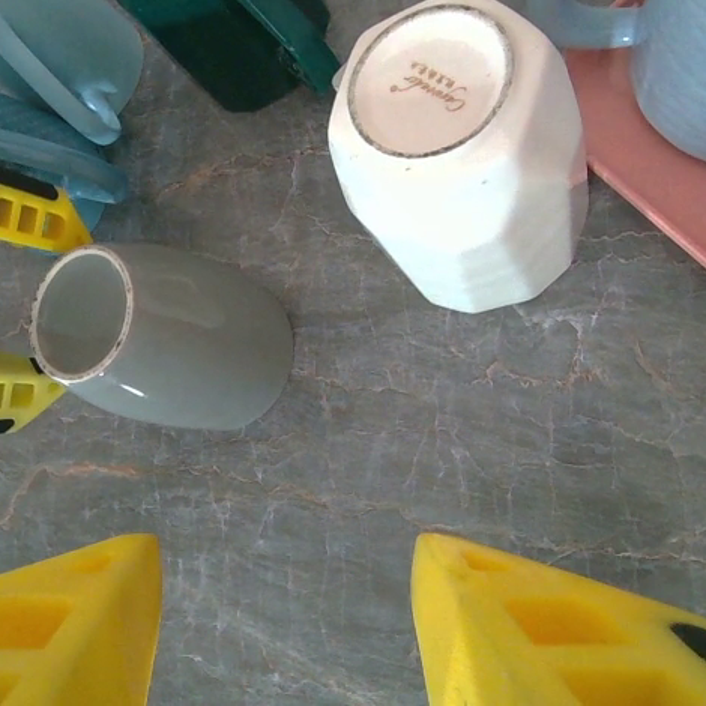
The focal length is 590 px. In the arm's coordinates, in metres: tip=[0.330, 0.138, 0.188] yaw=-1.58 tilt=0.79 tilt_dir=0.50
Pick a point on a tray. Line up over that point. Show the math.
Tray: at (702, 203)
Spot straight below the gripper: (469, 504)
Offset right in the image ≈ 0.094 m
Offset up in the image ≈ 0.113 m
Image right, in the arm's axes = (cos(yaw), sin(yaw)) = (cos(-1.58), sin(-1.58)) = (-0.009, -1.000)
Image up, in the arm's axes = (-sin(yaw), cos(yaw)) = (1.000, -0.009)
Move = offset right × image right + offset up × image up = 0.094 × (-0.009, -1.000) + 0.113 × (1.000, -0.009) = (0.112, -0.095) m
New position = tip + move = (0.330, 0.138) + (0.112, -0.095) = (0.442, 0.043) m
Length of the move = √(0.112² + (-0.095)²) = 0.147 m
Lined up to begin with (within 0.02 m)? 0.147 ≥ 0.02, so no
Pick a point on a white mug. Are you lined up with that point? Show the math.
White mug: at (457, 128)
Spot straight below the gripper: (469, 504)
Offset right in the image ≈ 0.022 m (as if seen from straight overhead; perspective puts the point's pixel left of the landing spot)
Offset up in the image ≈ 0.104 m
Image right, in the arm's axes = (cos(yaw), sin(yaw)) = (cos(-1.58), sin(-1.58)) = (-0.009, -1.000)
Image up, in the arm's axes = (-sin(yaw), cos(yaw)) = (1.000, -0.009)
Move = offset right × image right + offset up × image up = 0.022 × (-0.009, -1.000) + 0.104 × (1.000, -0.009) = (0.104, -0.023) m
New position = tip + move = (0.330, 0.138) + (0.104, -0.023) = (0.434, 0.115) m
Length of the move = √(0.104² + (-0.023)²) = 0.107 m
Lined up (within 0.02 m)? 0.107 ≥ 0.02, so no
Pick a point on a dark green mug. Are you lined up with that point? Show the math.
Dark green mug: at (251, 41)
Spot straight below the gripper: (469, 504)
Offset right in the image ≈ -0.078 m
Offset up in the image ≈ 0.212 m
Image right, in the arm's axes = (cos(yaw), sin(yaw)) = (cos(-1.58), sin(-1.58)) = (-0.009, -1.000)
Image up, in the arm's axes = (-sin(yaw), cos(yaw)) = (1.000, -0.009)
Move = offset right × image right + offset up × image up = -0.078 × (-0.009, -1.000) + 0.212 × (1.000, -0.009) = (0.213, 0.076) m
New position = tip + move = (0.330, 0.138) + (0.213, 0.076) = (0.543, 0.214) m
Length of the move = √(0.213² + 0.076²) = 0.226 m
Lined up (within 0.02 m)? 0.226 ≥ 0.02, so no
